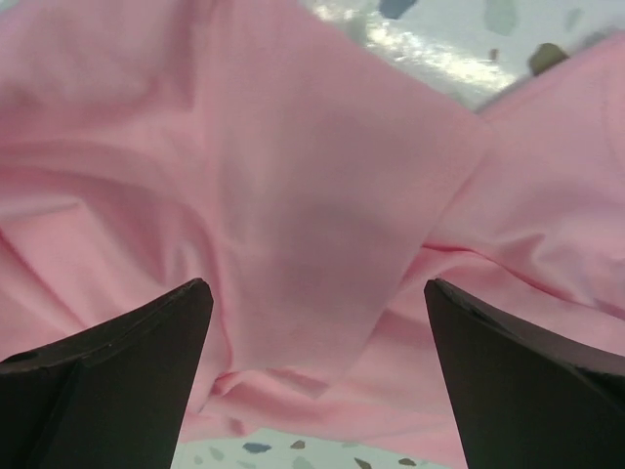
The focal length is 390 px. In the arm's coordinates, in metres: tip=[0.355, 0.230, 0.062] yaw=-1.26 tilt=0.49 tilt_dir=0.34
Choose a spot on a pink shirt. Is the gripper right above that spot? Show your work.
Pink shirt: at (218, 141)
Spot straight below the gripper: (319, 236)
Gap right in the image ≈ -0.046 m
Gap up in the image ≈ 0.049 m
Image right, in the arm's axes = (cos(yaw), sin(yaw)) = (cos(-1.26), sin(-1.26)) = (0.306, -0.952)
Image up, in the arm's axes = (-sin(yaw), cos(yaw)) = (0.952, 0.306)
Move = gap right · image right + gap up · image up = -0.046 · (0.306, -0.952) + 0.049 · (0.952, 0.306) = (0.033, 0.059) m
Goal = tip + move = (0.355, 0.230) + (0.033, 0.059) = (0.388, 0.289) m
Distance to move = √(0.033² + 0.059²) = 0.068 m
Lined up (within 0.02 m)? 0.068 ≥ 0.02, so no
